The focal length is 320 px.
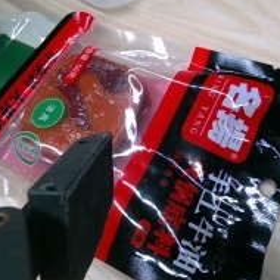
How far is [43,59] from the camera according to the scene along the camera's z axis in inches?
7.41

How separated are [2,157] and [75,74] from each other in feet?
0.178

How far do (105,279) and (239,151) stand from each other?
7.9cm

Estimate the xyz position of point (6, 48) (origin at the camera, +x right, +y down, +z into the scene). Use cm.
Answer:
(-8.1, -5.7, 20.6)

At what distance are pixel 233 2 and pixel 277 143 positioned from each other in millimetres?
108

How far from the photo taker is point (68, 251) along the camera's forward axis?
70 mm

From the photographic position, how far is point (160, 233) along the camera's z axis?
0.422ft

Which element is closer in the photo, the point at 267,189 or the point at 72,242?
the point at 72,242

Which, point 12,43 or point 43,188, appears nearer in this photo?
point 43,188

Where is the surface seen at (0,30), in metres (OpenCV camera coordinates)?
(-0.088, -0.070, 0.214)

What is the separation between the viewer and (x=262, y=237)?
0.419ft

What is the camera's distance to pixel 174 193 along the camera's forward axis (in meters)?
0.134

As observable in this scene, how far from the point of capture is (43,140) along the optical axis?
15.2cm

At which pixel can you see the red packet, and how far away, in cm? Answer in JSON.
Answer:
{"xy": [164, 152], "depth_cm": 14.1}

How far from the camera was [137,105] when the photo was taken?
0.151 m

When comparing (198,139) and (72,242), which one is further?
(198,139)

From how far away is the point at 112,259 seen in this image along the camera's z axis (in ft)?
0.432

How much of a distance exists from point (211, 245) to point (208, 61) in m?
0.089
